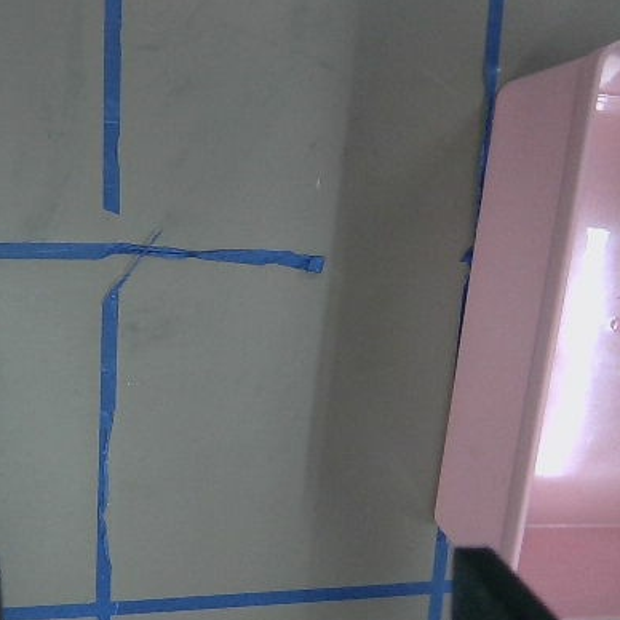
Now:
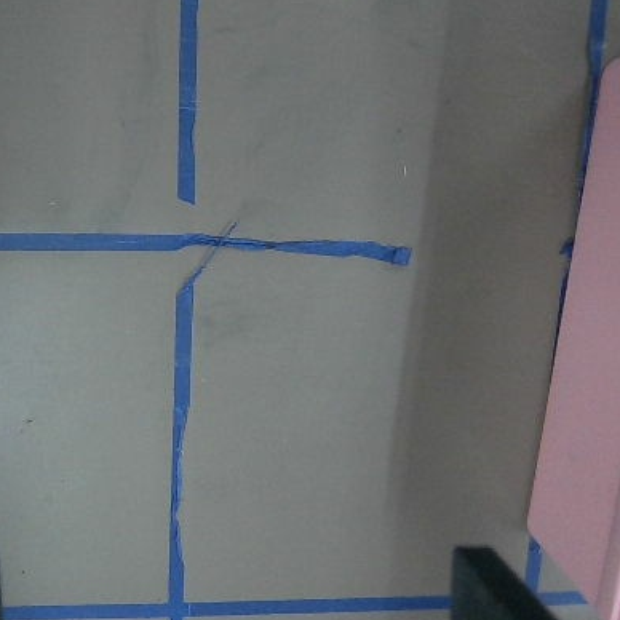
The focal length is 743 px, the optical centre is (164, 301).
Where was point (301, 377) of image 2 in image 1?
[222, 381]
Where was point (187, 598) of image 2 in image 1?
[114, 597]
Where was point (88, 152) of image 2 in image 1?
[14, 163]
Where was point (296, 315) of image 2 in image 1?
[217, 321]
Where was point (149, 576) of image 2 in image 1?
[76, 576]
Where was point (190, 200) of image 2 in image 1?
[115, 210]
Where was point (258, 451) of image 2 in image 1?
[182, 452]
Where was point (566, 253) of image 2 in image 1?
[466, 261]
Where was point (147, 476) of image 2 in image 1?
[75, 479]
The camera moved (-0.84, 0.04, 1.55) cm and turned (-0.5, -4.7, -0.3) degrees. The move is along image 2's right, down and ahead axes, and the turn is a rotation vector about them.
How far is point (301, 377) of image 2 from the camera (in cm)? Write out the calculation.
Same point in image 1: (222, 381)
Lens distortion: small
Corrected for the turn = (222, 381) rotated by (0.5, 4.7, 0.3) degrees = (283, 376)
Disparity in x = 283 - 301 = -18 px
Pixels from centre = 283 - 164 = 119 px
Depth = (focal length · move right - pixels from centre · move ahead) / disparity = (743 · (-0.84) - 119 · 1.55) / (-18) = (-624.12 - 184.45) / (-18) = -808.57 / (-18) = 44.9 cm
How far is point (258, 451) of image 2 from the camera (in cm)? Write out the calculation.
Same point in image 1: (182, 452)
Lens distortion: small
Corrected for the turn = (182, 452) rotated by (0.5, 4.7, 0.3) degrees = (242, 446)
Disparity in x = 242 - 258 = -16 px
Pixels from centre = 242 - 164 = 78 px
Depth = (focal length · move right - pixels from centre · move ahead) / disparity = (743 · (-0.84) - 78 · 1.55) / (-16) = (-624.12 - 120.9) / (-16) = -745.02 / (-16) = 46.6 cm
